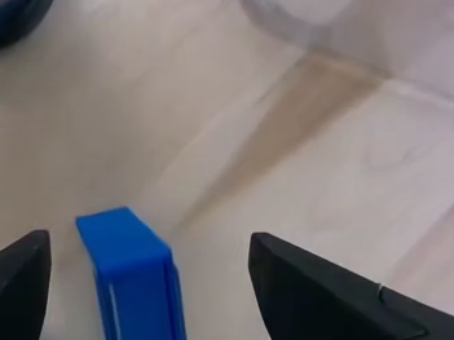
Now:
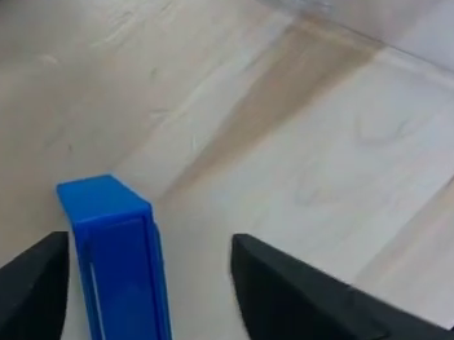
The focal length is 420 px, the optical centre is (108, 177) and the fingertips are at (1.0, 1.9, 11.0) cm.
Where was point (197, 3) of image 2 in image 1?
[210, 41]
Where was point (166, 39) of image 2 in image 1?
[180, 76]
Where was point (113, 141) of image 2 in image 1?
[129, 176]
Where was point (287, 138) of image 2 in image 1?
[296, 166]
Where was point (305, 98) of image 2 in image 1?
[315, 128]
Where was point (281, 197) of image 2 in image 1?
[292, 221]
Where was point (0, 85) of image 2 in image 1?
[21, 125]
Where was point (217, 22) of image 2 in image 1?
[230, 58]
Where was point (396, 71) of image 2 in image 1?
[403, 100]
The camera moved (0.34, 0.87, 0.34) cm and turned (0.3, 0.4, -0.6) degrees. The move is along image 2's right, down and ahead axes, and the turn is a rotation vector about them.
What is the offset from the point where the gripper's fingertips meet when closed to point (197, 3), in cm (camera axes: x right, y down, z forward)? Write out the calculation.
In image 1: (210, 41)
Lens distortion: small
With the camera's turn undone = (210, 41) rotated by (-0.3, -0.4, 0.6) degrees = (208, 45)
Disparity in y = 45 − 3 = 42 px
Pixels from centre = 45 − 177 = -132 px
Depth = (focal length × move down − pixels from centre × move ahead) ÷ disparity = (420 × 0.87 − (-132) × 0.34) ÷ 42 = (365.4 − (-44.88)) ÷ 42 = 410.28 ÷ 42 = 9.8 cm
Right of the camera = (x − centre x) × depth ÷ focal length = (197 − 108) × 9.8 ÷ 420 = 2.1 cm
Down from the camera = (y − centre y) × depth ÷ focal length = (3 − 177) × 9.8 ÷ 420 = -4.1 cm
From the fingertips = (right, down, depth) − fingertips = (2.1, -4.1, 9.8) − (1.0, 1.9, 11.0) = (1.1, -6.0, -1.2) cm
Is that point where the fingertips would close? no
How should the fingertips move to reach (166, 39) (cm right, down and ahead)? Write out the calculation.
In image 1: (180, 76)
Lens distortion: small
With the camera's turn undone = (180, 76) rotated by (-0.3, -0.4, 0.6) degrees = (178, 79)
Disparity in y = 79 − 39 = 40 px
Pixels from centre = 79 − 177 = -98 px
Depth = (focal length × move down − pixels from centre × move ahead) ÷ disparity = (420 × 0.87 − (-98) × 0.34) ÷ 40 = (365.4 − (-33.32)) ÷ 40 = 398.72 ÷ 40 = 10.0 cm
Right of the camera = (x − centre x) × depth ÷ focal length = (166 − 108) × 10.0 ÷ 420 = 1.4 cm
Down from the camera = (y − centre y) × depth ÷ focal length = (39 − 177) × 10.0 ÷ 420 = -3.3 cm
From the fingertips = (right, down, depth) − fingertips = (1.4, -3.3, 10.0) − (1.0, 1.9, 11.0) = (0.4, -5.2, -1.0) cm
Is that point where the fingertips would close? no
